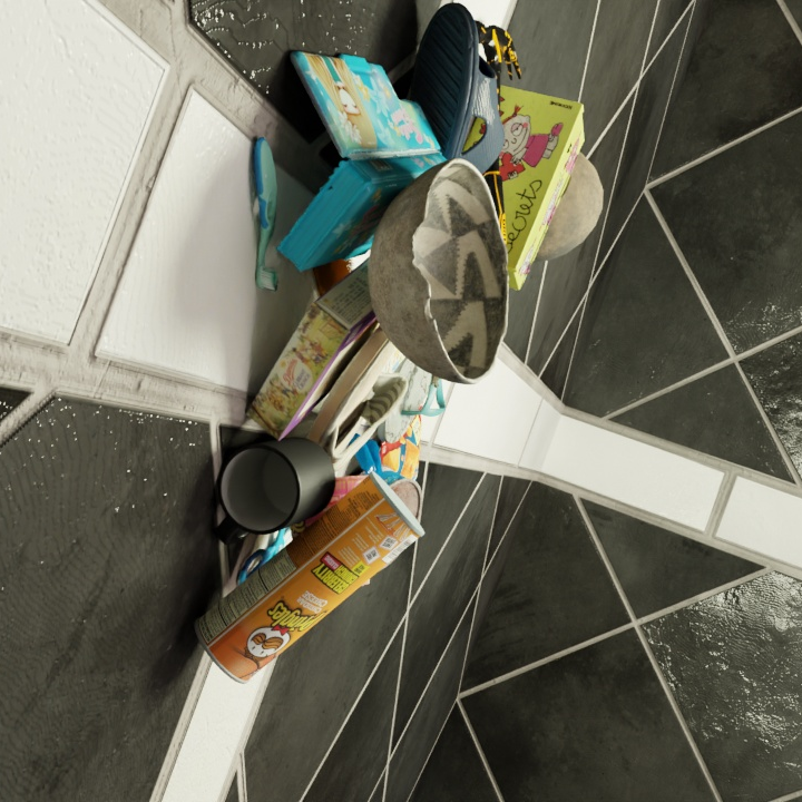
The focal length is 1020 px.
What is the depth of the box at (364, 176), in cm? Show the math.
Edges: (307, 52), (307, 270)
True size parallel to the image plane ~ 18.2 cm
Apparent size = 270 - 52 = 218 px
Distance from the camera = focal length * true size / apparent size = 1020 * 18.2 / 218 = 85.2 cm
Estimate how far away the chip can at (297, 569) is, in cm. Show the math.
Edges: (212, 660), (400, 499)
True size parallel to the image plane ~ 22.8 cm
Apparent size = sqrt((400 - 212)**2 + (660 - 499)**2) = 248 px
Distance from the camera = focal length * true size / apparent size = 1020 * 22.8 / 248 = 93.8 cm
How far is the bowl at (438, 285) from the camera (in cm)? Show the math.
Edges: (443, 162), (460, 383)
True size parallel to the image plane ~ 18.0 cm
Apparent size = sqrt((460 - 443)**2 + (383 - 162)**2) = 222 px
Distance from the camera = focal length * true size / apparent size = 1020 * 18.0 / 222 = 82.7 cm
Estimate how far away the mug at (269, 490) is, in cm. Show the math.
Edges: (217, 490), (333, 490)
True size parallel to the image plane ~ 10.5 cm
Apparent size = 333 - 217 = 116 px
Distance from the camera = focal length * true size / apparent size = 1020 * 10.5 / 116 = 92.3 cm
